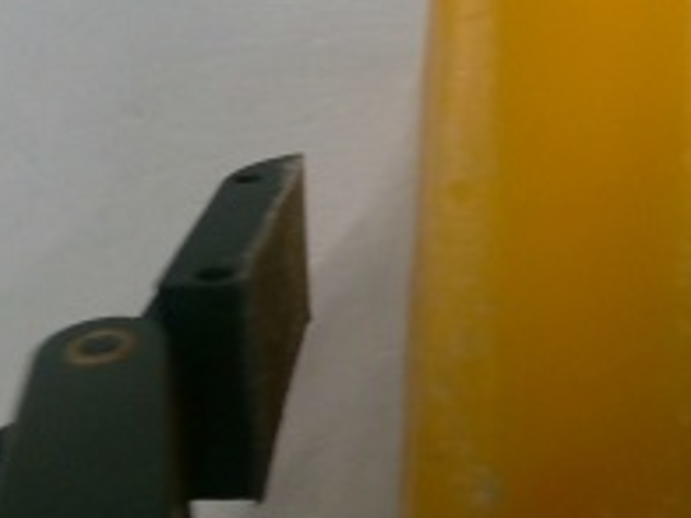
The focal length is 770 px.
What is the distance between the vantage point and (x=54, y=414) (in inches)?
2.64

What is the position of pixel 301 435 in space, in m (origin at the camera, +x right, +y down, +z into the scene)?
(-0.007, 0.029, 0.128)

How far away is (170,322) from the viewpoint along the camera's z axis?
0.257 ft

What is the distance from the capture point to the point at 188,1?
138mm

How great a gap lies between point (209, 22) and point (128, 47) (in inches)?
0.58

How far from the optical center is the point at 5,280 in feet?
0.443

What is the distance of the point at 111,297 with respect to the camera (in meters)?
0.133

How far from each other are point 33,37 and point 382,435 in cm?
9.3

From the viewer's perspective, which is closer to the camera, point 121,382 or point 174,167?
point 121,382

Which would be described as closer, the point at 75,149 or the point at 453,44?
the point at 453,44

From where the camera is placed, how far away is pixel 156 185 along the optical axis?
0.442ft

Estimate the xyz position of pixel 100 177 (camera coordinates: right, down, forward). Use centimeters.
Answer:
(-4.2, -1.4, 13.6)

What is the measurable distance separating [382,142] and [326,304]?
30 millimetres

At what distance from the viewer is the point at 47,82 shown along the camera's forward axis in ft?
0.453

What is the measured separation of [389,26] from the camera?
0.135 metres

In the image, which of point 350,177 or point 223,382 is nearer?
point 223,382

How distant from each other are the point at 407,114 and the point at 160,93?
0.043 meters

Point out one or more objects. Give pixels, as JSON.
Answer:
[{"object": "yellow block", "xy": [583, 237]}]
